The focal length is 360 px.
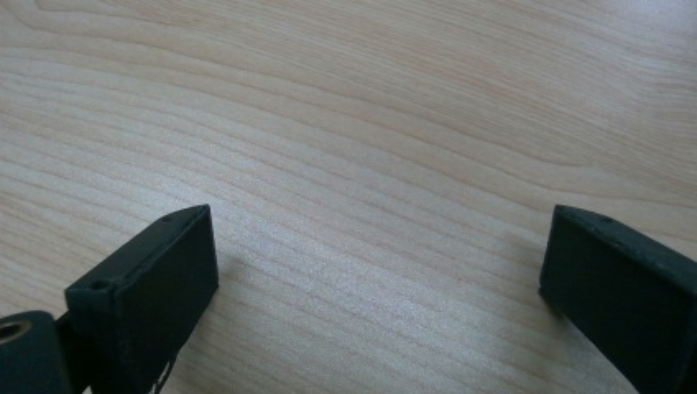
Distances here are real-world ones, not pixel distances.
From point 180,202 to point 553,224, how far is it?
0.102 metres

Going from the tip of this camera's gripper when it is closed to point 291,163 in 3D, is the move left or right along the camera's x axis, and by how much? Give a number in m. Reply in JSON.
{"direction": "left", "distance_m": 0.027}

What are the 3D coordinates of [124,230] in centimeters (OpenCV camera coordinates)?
(-6.6, 1.0, 10.5)

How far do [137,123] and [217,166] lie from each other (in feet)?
0.117

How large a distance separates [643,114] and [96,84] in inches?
7.83

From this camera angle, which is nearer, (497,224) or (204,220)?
(204,220)

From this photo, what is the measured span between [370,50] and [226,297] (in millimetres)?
104

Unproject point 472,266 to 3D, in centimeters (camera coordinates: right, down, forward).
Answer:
(3.5, 2.0, 10.1)

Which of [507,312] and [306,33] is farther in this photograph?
[306,33]

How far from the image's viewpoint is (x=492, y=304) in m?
0.096

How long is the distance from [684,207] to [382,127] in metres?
0.097

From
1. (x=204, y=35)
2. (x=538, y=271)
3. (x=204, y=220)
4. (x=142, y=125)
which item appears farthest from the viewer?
(x=204, y=35)

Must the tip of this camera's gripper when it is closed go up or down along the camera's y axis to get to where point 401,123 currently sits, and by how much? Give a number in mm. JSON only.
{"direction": "up", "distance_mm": 32}

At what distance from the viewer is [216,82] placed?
132 millimetres

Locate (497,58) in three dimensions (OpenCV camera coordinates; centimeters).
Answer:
(5.8, -5.4, 13.8)

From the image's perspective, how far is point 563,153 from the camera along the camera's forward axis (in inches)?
4.64

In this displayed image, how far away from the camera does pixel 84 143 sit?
120 mm

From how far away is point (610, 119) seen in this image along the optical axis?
12.5 cm

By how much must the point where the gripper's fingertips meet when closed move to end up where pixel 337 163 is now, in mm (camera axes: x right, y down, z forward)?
(-12, -17, 4)

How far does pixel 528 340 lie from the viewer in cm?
9.2

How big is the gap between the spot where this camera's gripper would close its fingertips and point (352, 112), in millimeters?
39

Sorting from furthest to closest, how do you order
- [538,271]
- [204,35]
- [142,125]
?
1. [204,35]
2. [142,125]
3. [538,271]

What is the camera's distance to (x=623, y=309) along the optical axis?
0.063 meters

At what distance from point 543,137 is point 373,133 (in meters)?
0.058

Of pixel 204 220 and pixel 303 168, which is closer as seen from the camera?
pixel 204 220

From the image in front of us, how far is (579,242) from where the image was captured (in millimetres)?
72

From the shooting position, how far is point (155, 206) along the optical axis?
109 mm
